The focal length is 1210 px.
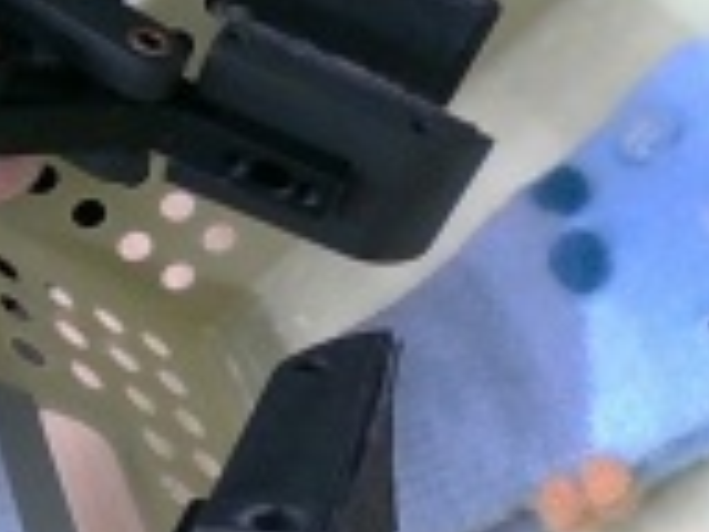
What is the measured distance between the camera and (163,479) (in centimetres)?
26.5

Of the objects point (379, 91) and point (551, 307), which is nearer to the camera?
point (379, 91)

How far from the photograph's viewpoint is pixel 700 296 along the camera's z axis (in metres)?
0.227

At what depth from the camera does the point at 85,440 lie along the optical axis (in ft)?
1.108

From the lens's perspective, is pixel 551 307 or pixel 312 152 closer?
pixel 312 152

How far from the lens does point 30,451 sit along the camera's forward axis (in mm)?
237

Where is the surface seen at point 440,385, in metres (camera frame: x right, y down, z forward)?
(0.018, 0.024, 0.244)

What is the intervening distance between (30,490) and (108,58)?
108mm

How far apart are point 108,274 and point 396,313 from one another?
0.296 feet

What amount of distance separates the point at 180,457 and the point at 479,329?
0.256ft

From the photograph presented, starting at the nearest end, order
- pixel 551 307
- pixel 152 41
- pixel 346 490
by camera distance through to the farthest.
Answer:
pixel 346 490
pixel 152 41
pixel 551 307

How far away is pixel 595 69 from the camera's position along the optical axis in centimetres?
30.4

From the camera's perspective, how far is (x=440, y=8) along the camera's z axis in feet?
0.652

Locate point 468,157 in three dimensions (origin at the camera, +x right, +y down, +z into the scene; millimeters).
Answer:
(16, -15, 167)

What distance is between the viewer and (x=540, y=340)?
0.239m

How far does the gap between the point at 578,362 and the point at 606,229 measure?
0.030 meters

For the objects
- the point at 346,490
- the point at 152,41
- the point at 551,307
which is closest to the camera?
the point at 346,490

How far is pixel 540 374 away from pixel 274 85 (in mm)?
100

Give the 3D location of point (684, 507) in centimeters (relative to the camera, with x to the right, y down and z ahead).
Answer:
(6.5, 4.8, 23.1)

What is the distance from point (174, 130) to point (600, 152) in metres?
0.125

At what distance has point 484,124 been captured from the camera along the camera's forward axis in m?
0.318

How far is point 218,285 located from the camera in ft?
1.082
